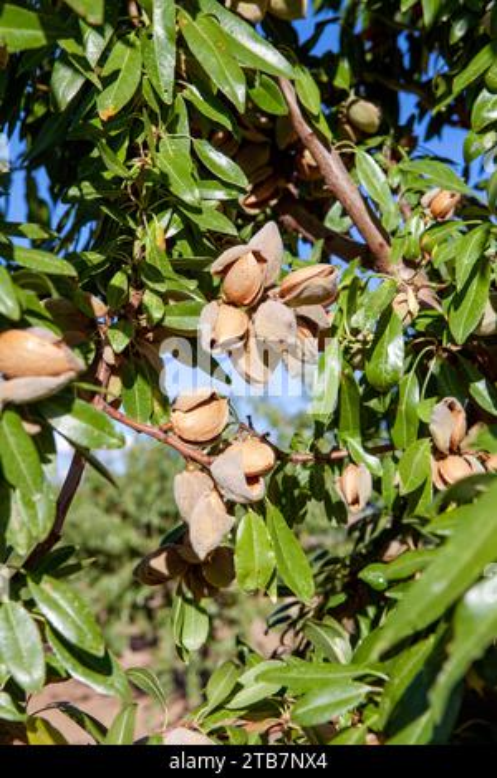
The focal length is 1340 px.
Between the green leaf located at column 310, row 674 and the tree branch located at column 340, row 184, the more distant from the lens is the tree branch.
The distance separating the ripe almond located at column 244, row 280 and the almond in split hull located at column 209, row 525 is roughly 14.7 cm.
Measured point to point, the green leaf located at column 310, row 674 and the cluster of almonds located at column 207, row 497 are 12.5 cm apart.
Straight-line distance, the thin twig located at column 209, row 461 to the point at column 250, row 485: 3.1 cm.
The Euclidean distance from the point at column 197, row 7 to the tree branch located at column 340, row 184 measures 18.9 cm.
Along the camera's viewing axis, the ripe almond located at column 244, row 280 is 79.4 cm out.
